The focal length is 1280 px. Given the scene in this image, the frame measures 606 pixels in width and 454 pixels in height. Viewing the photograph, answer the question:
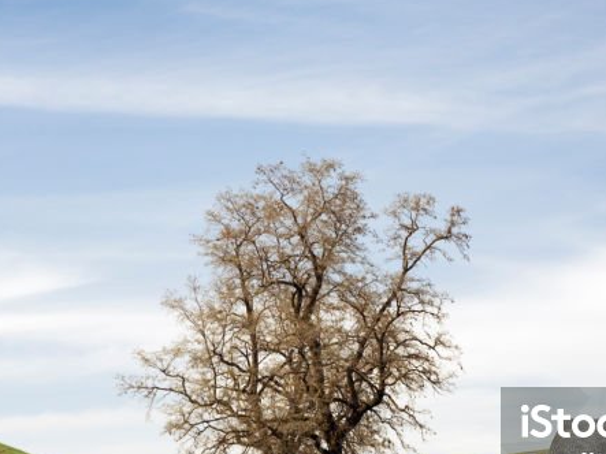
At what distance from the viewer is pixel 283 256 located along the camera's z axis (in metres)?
59.0

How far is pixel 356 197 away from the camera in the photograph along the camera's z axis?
192ft

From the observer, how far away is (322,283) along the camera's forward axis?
5897 centimetres

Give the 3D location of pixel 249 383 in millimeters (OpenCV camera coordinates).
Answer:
(-2394, 7066, 57731)

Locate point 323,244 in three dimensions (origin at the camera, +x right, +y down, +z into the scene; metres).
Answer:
(0.95, 0.79, 58.42)

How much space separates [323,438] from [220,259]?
31.4ft

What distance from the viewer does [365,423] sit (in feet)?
185

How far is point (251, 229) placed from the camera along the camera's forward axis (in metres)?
59.1

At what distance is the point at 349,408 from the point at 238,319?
22.3 feet

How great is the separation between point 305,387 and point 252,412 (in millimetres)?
2956

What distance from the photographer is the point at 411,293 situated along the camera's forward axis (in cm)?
5626

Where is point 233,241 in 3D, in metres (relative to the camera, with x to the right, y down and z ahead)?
(-3.19, 0.68, 59.28)

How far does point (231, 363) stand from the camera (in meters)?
58.8

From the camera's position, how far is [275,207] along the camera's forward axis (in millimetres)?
58664

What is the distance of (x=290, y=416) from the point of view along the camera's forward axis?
2160 inches
